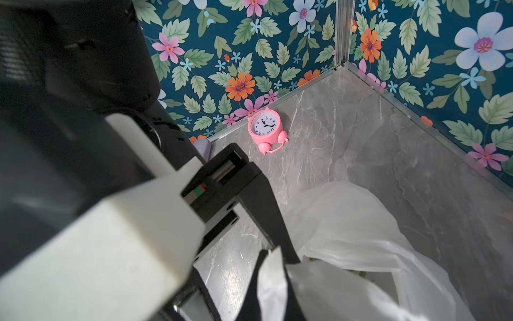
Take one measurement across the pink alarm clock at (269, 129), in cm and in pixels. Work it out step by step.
True size ≈ 9.5 cm
Opposite edges: (252, 138), (281, 124)
Apparent size = sqrt((281 - 252)^2 + (138 - 124)^2) = 32 px
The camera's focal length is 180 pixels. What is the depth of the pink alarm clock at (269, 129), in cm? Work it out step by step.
Depth = focal length * true size / apparent size = 180 * 9.5 / 32 = 53.4 cm
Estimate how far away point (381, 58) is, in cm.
51.1
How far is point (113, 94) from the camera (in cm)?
9.8
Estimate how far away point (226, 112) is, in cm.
65.7
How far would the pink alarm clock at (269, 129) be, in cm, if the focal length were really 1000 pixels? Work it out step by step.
Depth = focal length * true size / apparent size = 1000 * 9.5 / 32 = 296.9 cm
